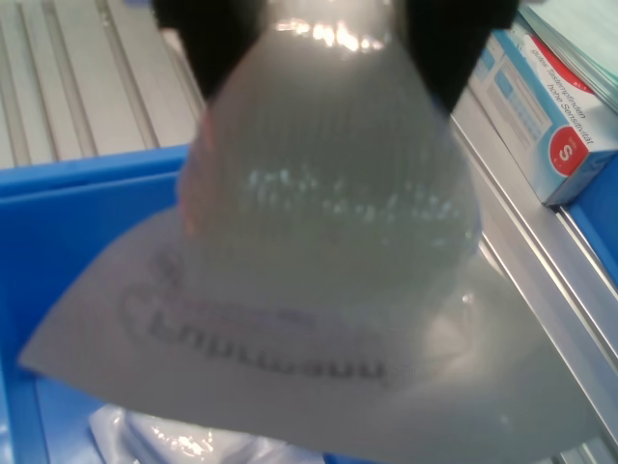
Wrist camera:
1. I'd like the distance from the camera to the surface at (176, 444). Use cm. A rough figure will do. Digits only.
27
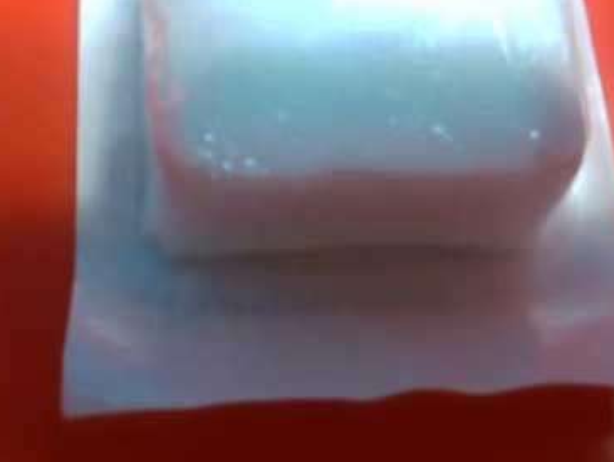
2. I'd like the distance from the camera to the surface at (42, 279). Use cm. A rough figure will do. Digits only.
13
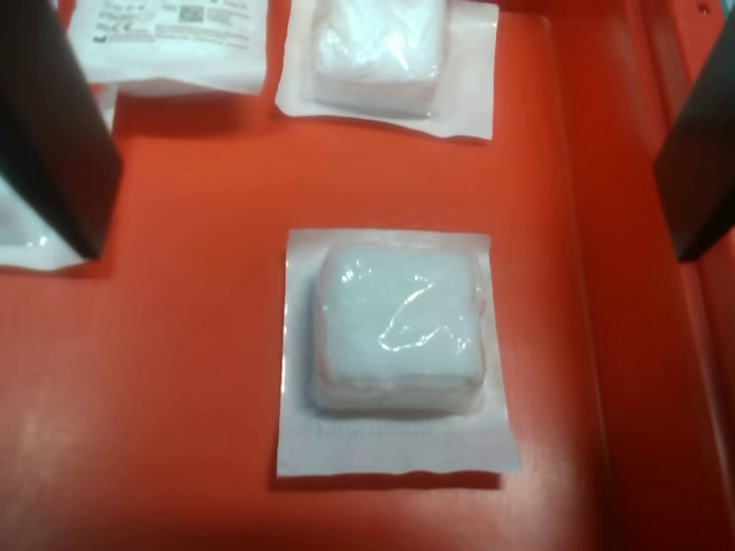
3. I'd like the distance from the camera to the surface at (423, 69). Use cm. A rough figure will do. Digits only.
26
